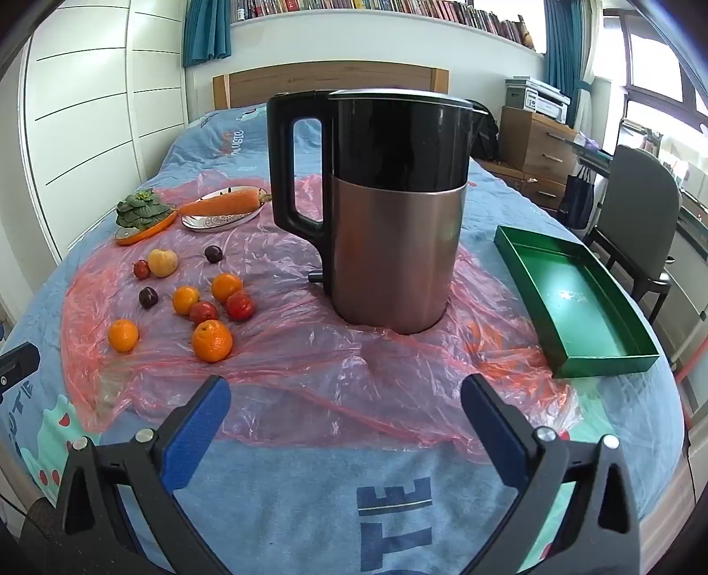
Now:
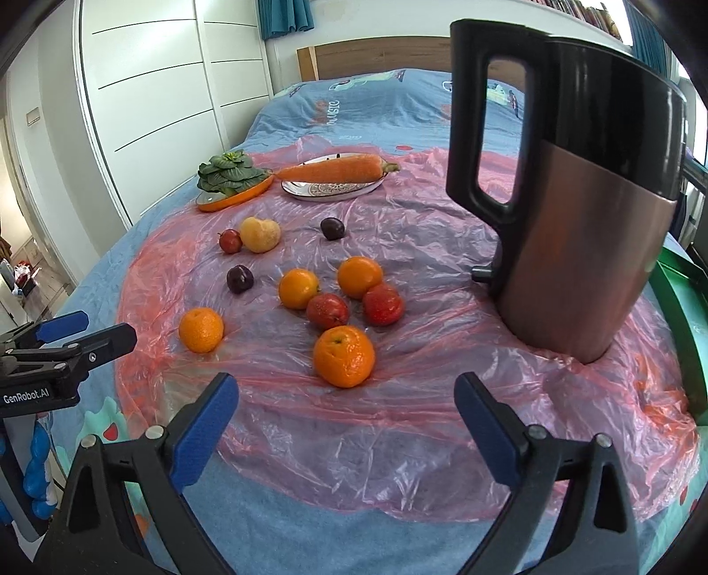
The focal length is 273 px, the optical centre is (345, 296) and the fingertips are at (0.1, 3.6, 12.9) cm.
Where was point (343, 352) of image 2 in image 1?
[207, 335]
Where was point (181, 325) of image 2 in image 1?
[109, 334]
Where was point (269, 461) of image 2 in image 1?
[167, 411]
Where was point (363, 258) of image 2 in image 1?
[229, 274]
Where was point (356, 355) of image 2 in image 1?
[215, 337]
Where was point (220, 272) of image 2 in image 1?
[134, 293]
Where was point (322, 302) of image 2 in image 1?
[199, 307]
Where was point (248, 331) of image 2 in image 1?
[154, 333]
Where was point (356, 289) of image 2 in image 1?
[223, 297]
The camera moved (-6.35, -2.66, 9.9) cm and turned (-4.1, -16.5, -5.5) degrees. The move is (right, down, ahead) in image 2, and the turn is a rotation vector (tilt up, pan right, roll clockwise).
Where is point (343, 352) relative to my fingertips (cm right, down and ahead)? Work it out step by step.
Same point in image 1: (207, 335)
Lens distortion: too large to triangulate
Depth by eye ~ 18.2 cm
Right of the camera = (x - centre x) * depth / focal length = (343 - 345) * 18.2 / 273 = -0.1 cm
Down from the camera = (y - centre y) * depth / focal length = (352 - 296) * 18.2 / 273 = 3.7 cm
From the fingertips = (right, down, depth) - fingertips = (-0.1, 3.7, 18.2) - (0.1, 3.6, 12.9) = (-0.2, 0.1, 5.3) cm
Is that point where the fingertips would close? no
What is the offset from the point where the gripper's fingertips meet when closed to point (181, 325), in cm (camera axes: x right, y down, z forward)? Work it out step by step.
Same point in image 1: (109, 334)
Lens distortion: too large to triangulate
Depth by eye ~ 22.4 cm
Right of the camera ~ -15.6 cm
Down from the camera ~ 2.7 cm
From the fingertips = (right, down, depth) - fingertips = (-15.6, 2.7, 22.4) - (0.1, 3.6, 12.9) = (-15.7, -0.9, 9.5) cm
Is that point where the fingertips would close? no
